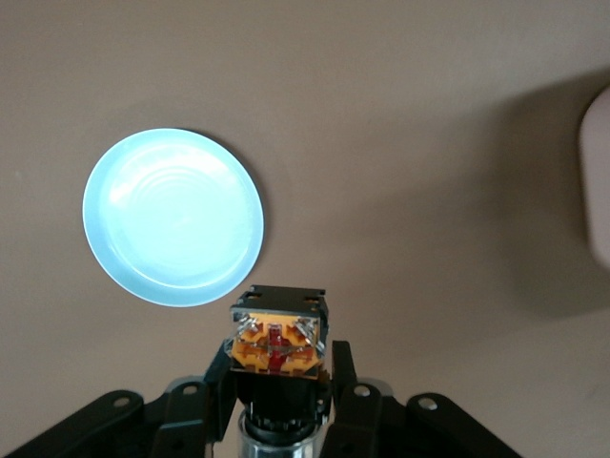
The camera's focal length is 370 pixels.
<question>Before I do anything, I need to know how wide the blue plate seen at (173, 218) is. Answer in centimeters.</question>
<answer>For the blue plate seen at (173, 218), the width is 18.5 cm.</answer>
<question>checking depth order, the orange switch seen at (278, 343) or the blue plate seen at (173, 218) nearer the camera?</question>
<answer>Between the orange switch seen at (278, 343) and the blue plate seen at (173, 218), the one that comes first in depth is the orange switch.</answer>
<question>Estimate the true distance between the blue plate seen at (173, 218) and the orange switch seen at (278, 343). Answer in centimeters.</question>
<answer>The 3D distance between the blue plate seen at (173, 218) and the orange switch seen at (278, 343) comes to 29.7 cm.</answer>
